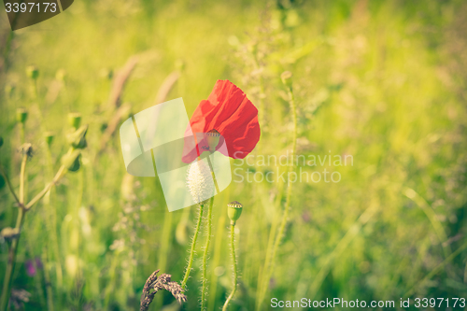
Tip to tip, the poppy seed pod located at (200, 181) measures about 1.0in.
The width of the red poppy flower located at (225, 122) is 2.1in.
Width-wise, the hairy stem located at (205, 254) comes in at 0.1in.
